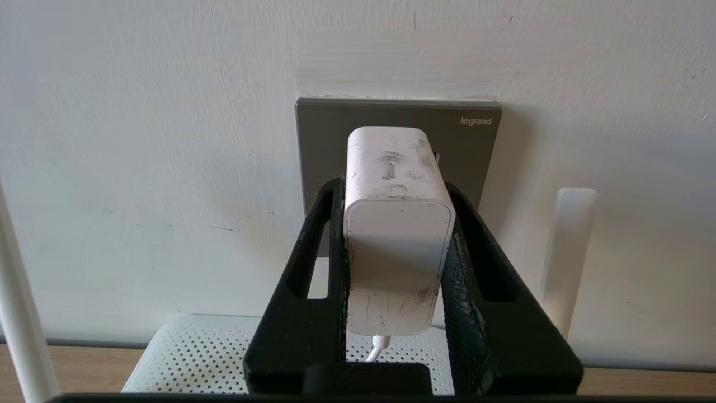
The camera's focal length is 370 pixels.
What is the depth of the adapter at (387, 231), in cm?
9.9
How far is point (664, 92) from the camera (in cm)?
15.9
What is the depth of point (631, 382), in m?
0.23
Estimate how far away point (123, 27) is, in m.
0.15
